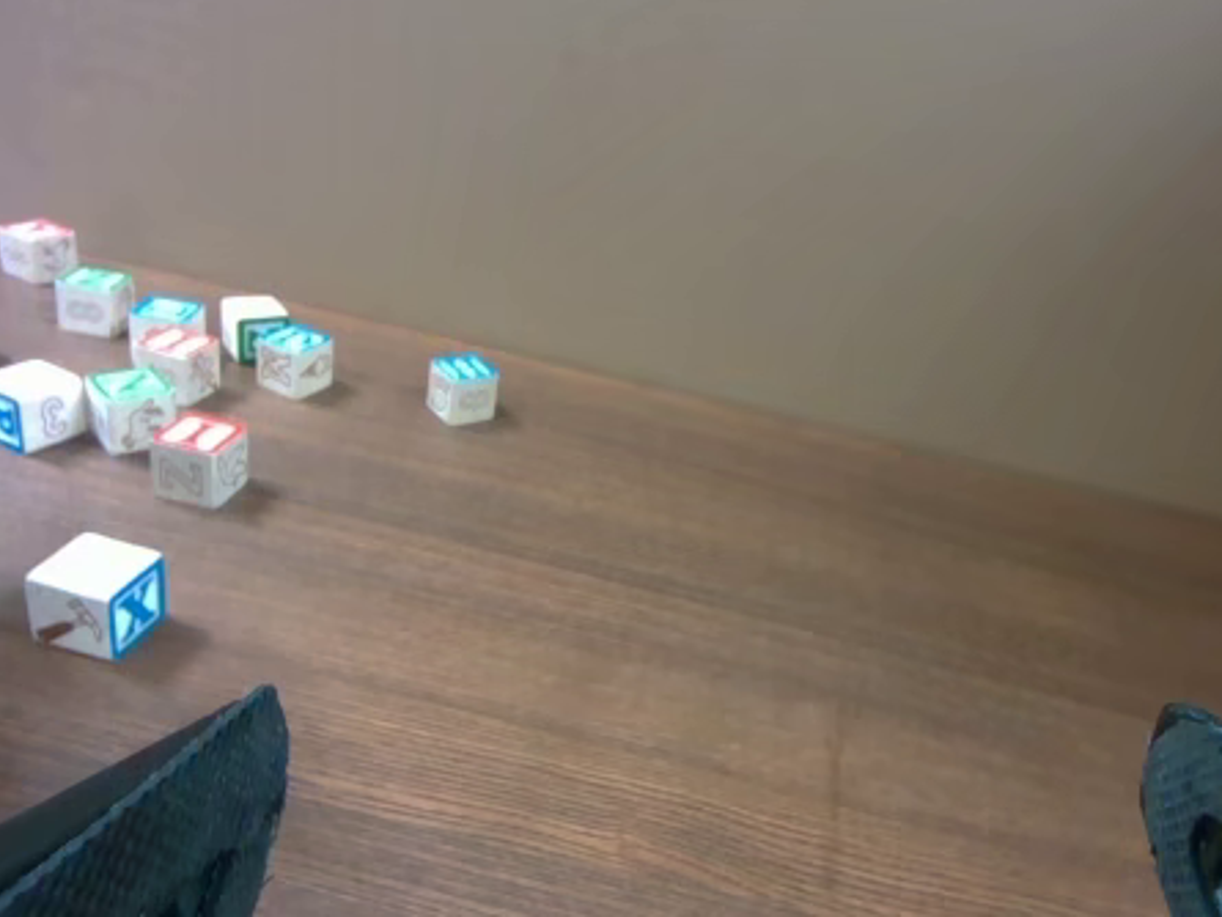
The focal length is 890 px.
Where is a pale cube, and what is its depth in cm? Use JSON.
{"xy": [100, 586], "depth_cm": 30.4}
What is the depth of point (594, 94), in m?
0.56
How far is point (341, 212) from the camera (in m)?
0.61
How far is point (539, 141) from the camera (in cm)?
58.0
